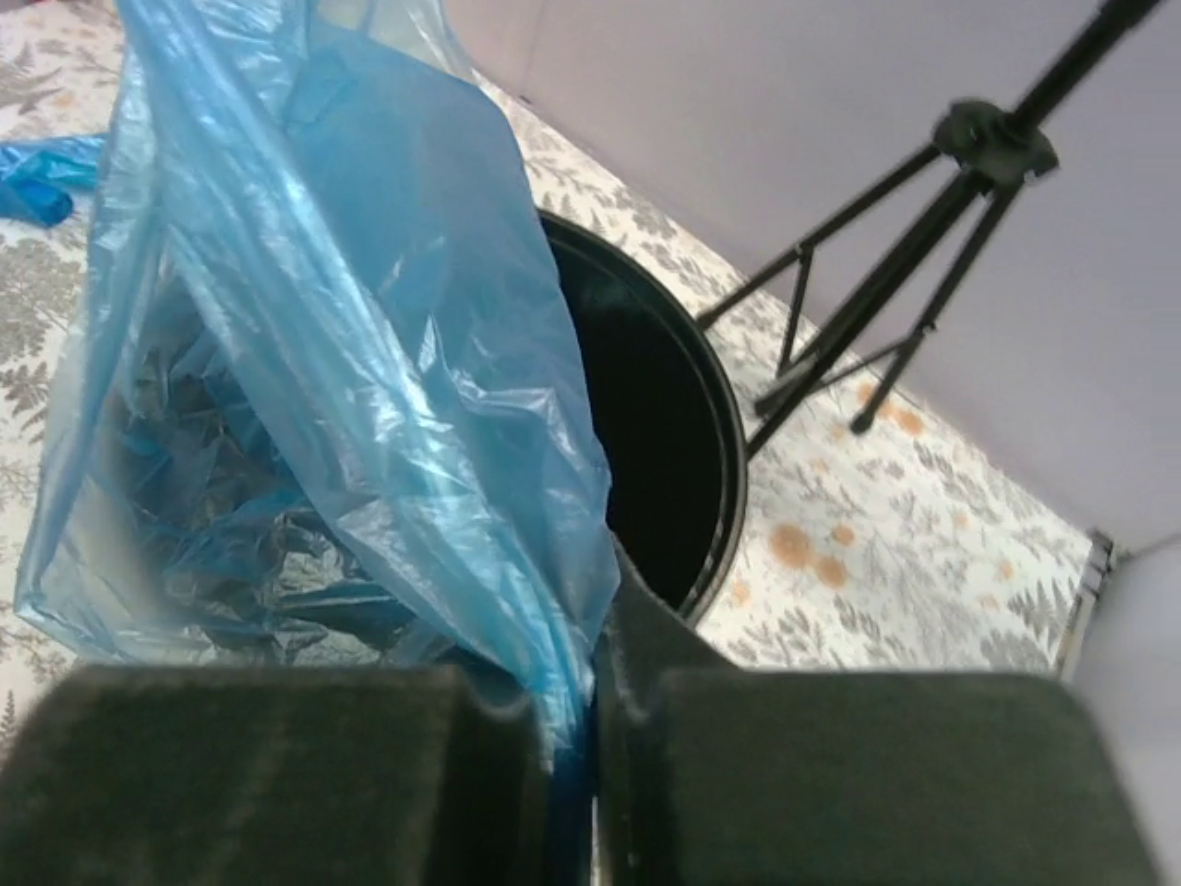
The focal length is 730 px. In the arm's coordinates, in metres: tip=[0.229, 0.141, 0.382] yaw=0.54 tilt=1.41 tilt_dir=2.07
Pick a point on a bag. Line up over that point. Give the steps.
Bag: at (325, 456)
Where the gripper would land: (448, 767)
Error right in the picture ≈ -0.046 m
Error up in the picture ≈ -0.011 m (measured parallel to the ground, though from here the point appears above the landing spot)
Picture right, in the arm's axes = (cos(yaw), sin(yaw)) = (cos(0.54), sin(0.54)) = (0.858, 0.514)
Picture up, in the arm's axes = (-sin(yaw), cos(yaw)) = (-0.514, 0.858)
Move = error right × picture right + error up × picture up = -0.046 × (0.858, 0.514) + (-0.011) × (-0.514, 0.858) = (-0.034, -0.033) m
New position = tip + move = (0.229, 0.141) + (-0.034, -0.033) = (0.195, 0.108) m
Length of the move = √((-0.034)² + (-0.033)²) = 0.047 m
Already lined up (within 0.02 m)? 0.047 ≥ 0.02, so no
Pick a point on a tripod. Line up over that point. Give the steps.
Tripod: at (999, 148)
Where the gripper would land: (448, 767)
Error right in the picture ≈ 0.243 m
Error up in the picture ≈ 0.282 m
Picture right, in the arm's axes = (cos(yaw), sin(yaw)) = (cos(0.54), sin(0.54)) = (0.858, 0.514)
Picture up, in the arm's axes = (-sin(yaw), cos(yaw)) = (-0.514, 0.858)
Move = error right × picture right + error up × picture up = 0.243 × (0.858, 0.514) + 0.282 × (-0.514, 0.858) = (0.064, 0.367) m
New position = tip + move = (0.229, 0.141) + (0.064, 0.367) = (0.293, 0.508) m
Length of the move = √(0.064² + 0.367²) = 0.373 m
Already lined up (within 0.02 m)? 0.373 ≥ 0.02, so no
